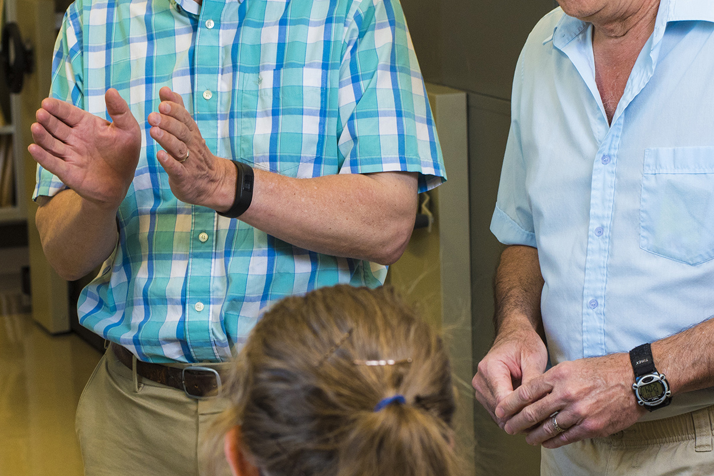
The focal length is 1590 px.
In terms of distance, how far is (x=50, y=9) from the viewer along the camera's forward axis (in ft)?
18.8

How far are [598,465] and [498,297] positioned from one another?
30 cm

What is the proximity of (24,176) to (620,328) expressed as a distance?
512cm

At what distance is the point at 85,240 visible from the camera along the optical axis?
6.75ft

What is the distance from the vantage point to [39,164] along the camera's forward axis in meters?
1.99

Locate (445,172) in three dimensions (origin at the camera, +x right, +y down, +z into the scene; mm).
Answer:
(128, -95, 2390)

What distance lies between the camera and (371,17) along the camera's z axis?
215 cm

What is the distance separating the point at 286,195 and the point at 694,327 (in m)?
0.51

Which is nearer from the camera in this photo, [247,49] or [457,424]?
[457,424]

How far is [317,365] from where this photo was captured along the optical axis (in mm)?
1138

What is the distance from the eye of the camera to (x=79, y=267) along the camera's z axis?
6.89ft

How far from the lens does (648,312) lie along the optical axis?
188 cm

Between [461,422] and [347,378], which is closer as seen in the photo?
[347,378]

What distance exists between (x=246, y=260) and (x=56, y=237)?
256 millimetres

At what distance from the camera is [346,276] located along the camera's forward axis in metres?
2.12

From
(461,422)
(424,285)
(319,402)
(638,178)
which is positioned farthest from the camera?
(424,285)

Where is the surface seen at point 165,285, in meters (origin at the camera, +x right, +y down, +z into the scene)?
(-0.25, 0.06, 2.09)

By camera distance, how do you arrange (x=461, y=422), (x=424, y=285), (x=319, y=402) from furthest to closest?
1. (x=424, y=285)
2. (x=461, y=422)
3. (x=319, y=402)

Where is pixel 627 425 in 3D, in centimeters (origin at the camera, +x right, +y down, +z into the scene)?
(30, 21, 182)

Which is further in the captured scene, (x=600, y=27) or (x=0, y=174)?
(x=0, y=174)

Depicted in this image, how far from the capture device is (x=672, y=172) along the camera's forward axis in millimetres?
1857

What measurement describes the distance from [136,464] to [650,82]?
0.83 meters

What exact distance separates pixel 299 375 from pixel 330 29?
1066mm
